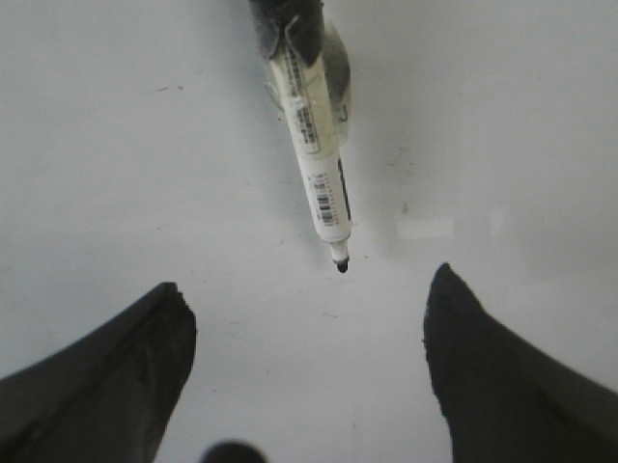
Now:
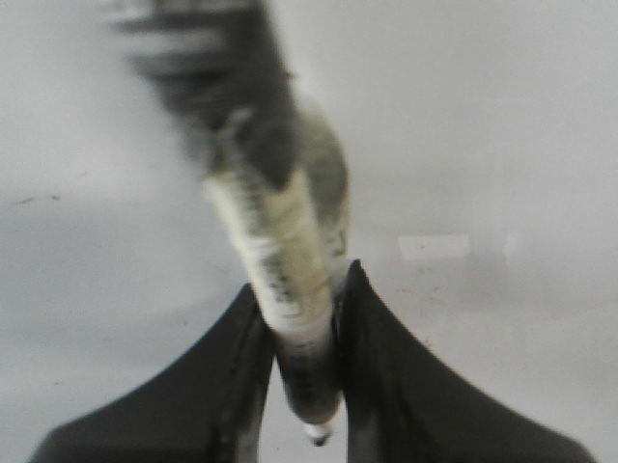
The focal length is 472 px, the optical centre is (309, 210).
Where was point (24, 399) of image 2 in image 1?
[127, 237]
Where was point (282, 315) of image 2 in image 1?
[308, 152]
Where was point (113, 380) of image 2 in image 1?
[189, 224]
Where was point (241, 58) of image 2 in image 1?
out of view
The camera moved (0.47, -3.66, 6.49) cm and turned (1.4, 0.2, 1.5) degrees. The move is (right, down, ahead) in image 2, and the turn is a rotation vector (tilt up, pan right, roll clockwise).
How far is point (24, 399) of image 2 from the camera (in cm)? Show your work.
Same point in image 1: (127, 237)
Lens distortion: small
Corrected for the turn = (127, 237) rotated by (-1.4, -0.2, -1.5) degrees = (126, 253)
Disparity in y = 253 - 399 = -146 px
Pixels from centre = 253 - 210 = 43 px
Depth = (focal length · move down - pixels from centre · move ahead) / disparity = (472 · (-3.66) - 43 · 6.49) / (-146) = (-1727.52 - 279.07) / (-146) = -2006.59 / (-146) = 13.7 cm
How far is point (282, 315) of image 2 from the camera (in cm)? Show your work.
Same point in image 1: (308, 152)
Lens distortion: small
Corrected for the turn = (308, 152) rotated by (-1.4, -0.2, -1.5) degrees = (305, 164)
Disparity in y = 164 - 315 = -151 px
Pixels from centre = 164 - 210 = -46 px
Depth = (focal length · move down - pixels from centre · move ahead) / disparity = (472 · (-3.66) - (-46) · 6.49) / (-151) = (-1727.52 - (-298.54)) / (-151) = -1428.98 / (-151) = 9.5 cm
